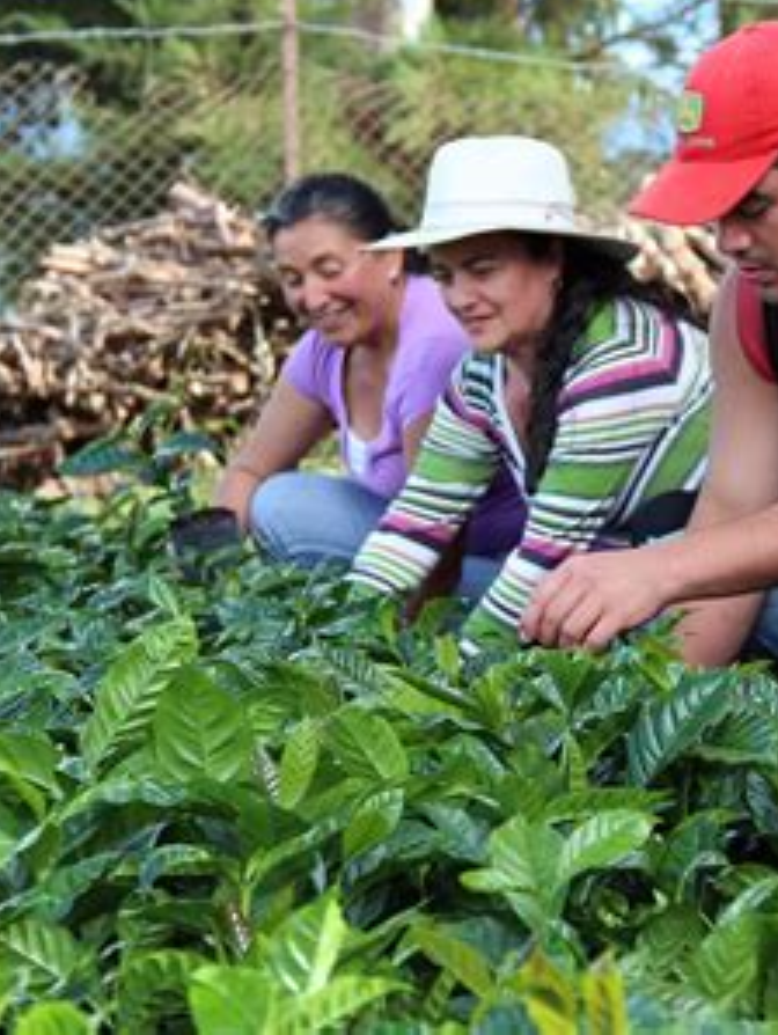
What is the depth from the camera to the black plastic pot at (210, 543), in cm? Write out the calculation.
Edges: (169, 536), (243, 536)
Physical size across the view ~ 11.6 cm
Size in the image = 243 - 169 = 74 px
Focal length ~ 2460 px
Depth = focal length * physical size / size in the image = 2460 * 11.6 / 74 = 385.6 cm
